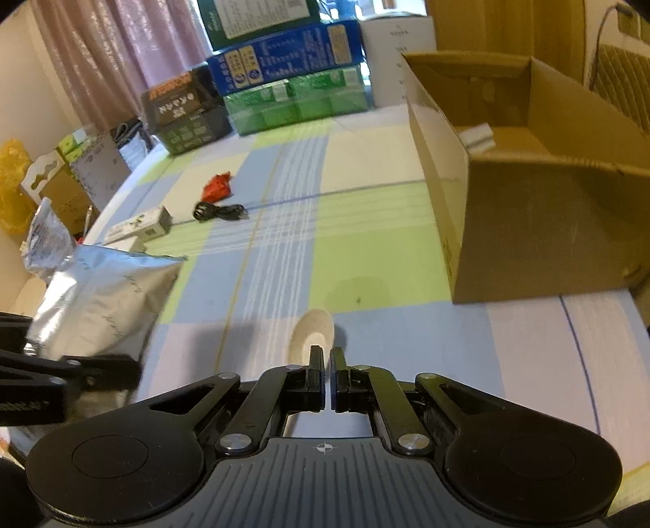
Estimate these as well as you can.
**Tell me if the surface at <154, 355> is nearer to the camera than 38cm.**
Yes

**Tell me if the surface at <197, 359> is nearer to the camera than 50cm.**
Yes

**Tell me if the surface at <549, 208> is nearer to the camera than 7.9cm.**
No

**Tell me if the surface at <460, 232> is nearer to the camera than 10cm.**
No

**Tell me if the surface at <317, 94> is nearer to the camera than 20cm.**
No

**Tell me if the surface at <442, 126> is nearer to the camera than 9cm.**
No

